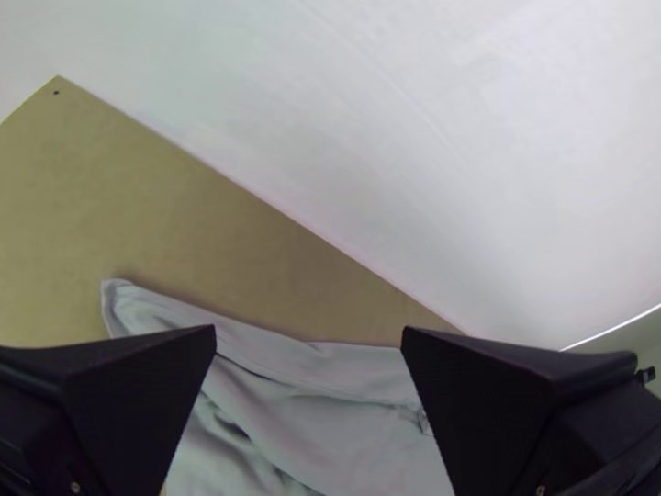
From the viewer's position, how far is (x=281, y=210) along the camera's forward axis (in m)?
0.422

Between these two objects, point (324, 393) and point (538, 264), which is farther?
point (538, 264)

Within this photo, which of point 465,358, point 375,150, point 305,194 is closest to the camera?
point 465,358

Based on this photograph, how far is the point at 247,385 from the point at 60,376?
0.875 ft

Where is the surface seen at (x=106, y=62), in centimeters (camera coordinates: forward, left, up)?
(23.8, 24.2, 20.7)

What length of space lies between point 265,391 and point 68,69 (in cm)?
43.6

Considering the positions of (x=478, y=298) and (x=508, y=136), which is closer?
(x=508, y=136)

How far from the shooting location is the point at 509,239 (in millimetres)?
448

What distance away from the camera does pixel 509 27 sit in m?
0.206

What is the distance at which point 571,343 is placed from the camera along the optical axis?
875 millimetres

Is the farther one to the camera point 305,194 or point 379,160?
point 305,194

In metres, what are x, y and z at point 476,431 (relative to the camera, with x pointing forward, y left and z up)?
(0.062, -0.036, -0.045)

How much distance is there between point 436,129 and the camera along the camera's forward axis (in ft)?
1.031

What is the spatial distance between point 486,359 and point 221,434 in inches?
10.14

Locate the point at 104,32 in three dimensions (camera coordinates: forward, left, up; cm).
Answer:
(20.9, 23.1, 23.0)

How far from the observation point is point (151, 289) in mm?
248

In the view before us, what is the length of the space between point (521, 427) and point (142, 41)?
380 millimetres

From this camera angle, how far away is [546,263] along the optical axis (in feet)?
1.613

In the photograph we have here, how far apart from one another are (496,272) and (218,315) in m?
0.473

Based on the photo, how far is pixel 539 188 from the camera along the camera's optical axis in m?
0.361

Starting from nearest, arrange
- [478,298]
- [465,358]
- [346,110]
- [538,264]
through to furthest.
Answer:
[465,358] < [346,110] < [538,264] < [478,298]

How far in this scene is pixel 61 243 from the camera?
19.8 cm

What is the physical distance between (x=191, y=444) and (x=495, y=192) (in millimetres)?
443
